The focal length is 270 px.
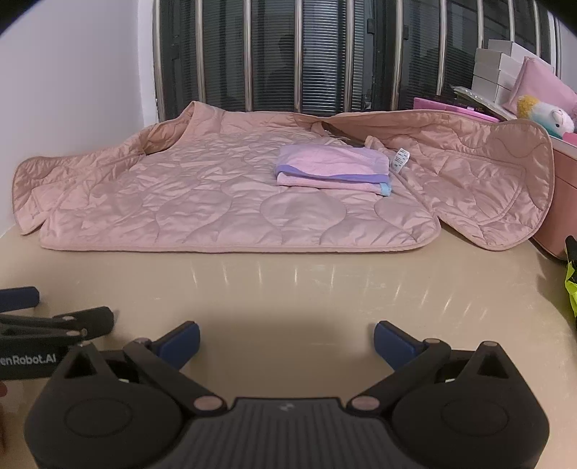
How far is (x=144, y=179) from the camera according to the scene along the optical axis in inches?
14.03

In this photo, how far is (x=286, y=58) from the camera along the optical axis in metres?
0.576

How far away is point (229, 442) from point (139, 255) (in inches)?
8.72

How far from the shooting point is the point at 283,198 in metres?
0.291

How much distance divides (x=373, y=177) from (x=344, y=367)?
0.801 ft

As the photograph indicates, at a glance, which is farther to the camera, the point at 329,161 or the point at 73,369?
the point at 329,161

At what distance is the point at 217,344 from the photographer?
15.2 centimetres

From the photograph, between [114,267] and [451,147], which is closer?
[114,267]

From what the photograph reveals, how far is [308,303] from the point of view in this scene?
0.589 feet

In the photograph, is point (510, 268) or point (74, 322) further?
point (510, 268)

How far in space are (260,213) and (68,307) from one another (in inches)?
8.08

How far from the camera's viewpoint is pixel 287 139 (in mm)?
536

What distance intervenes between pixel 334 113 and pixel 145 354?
0.757 meters

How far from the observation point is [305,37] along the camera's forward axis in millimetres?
528

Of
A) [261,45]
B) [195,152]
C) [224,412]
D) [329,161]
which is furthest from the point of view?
[261,45]

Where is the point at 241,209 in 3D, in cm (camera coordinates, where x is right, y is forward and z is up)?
(-4.9, 27.4, 5.4)

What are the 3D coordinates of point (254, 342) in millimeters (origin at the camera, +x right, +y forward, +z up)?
(-20, 155, -49)

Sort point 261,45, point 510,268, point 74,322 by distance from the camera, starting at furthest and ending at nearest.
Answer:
point 261,45
point 510,268
point 74,322

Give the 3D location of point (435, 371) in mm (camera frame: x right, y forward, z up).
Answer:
(46, 70, -34)

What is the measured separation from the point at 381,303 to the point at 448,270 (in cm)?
8.2

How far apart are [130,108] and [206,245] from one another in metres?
0.773

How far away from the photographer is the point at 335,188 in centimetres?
31.7

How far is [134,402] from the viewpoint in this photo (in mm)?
49
